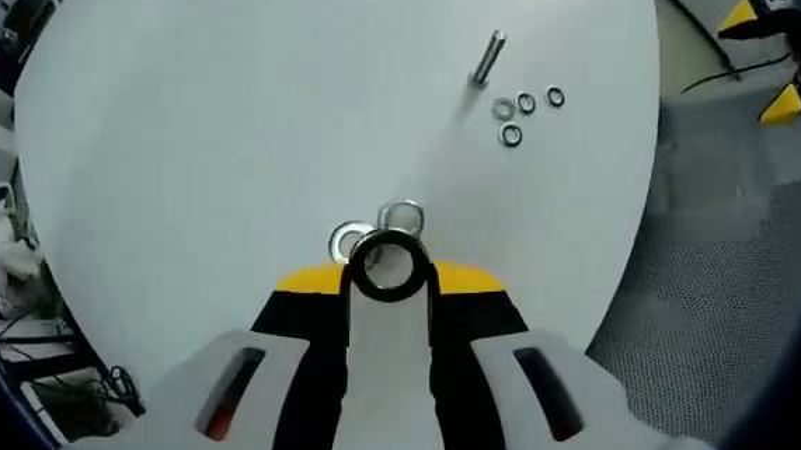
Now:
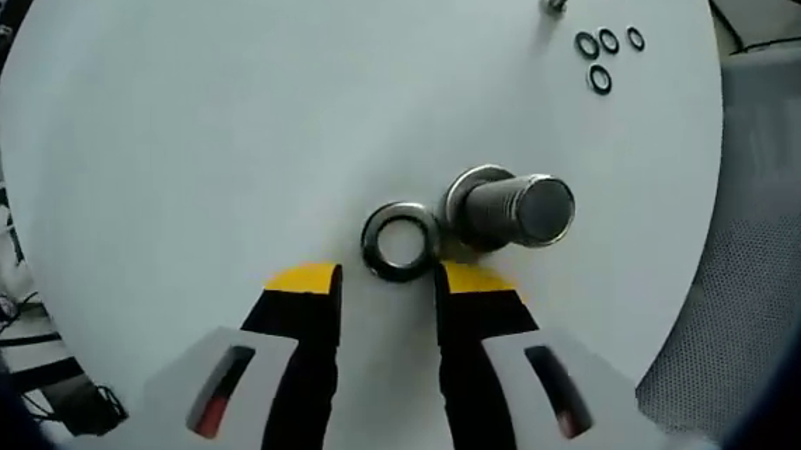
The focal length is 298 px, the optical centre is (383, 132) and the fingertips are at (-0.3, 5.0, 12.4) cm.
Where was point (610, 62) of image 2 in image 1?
[524, 121]
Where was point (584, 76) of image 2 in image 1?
[496, 134]
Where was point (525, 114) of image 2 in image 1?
[442, 164]
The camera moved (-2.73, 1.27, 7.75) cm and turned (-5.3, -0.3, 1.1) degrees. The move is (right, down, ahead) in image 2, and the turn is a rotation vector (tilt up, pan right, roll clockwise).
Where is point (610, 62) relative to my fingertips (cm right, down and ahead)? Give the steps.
Same point in image 1: (524, 121)
Lens distortion: too large to triangulate
Depth ≈ 14.5 cm
Right of the camera ≈ 14.5 cm
Down from the camera ≈ -4.5 cm
Offset = (right, down, depth) - fingertips = (14.5, -4.5, 14.5) - (-0.3, 5.0, 12.4) = (14.8, -9.5, 2.1) cm
Would the fingertips close on that exact spot? no
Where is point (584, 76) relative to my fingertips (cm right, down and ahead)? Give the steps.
Same point in image 1: (496, 134)
Lens distortion: too large to triangulate
Depth ≈ 14.3 cm
Right of the camera ≈ 11.7 cm
Down from the camera ≈ -3.3 cm
Offset = (right, down, depth) - fingertips = (11.7, -3.3, 14.3) - (-0.3, 5.0, 12.4) = (12.0, -8.3, 1.9) cm
Would the fingertips close on that exact spot? no
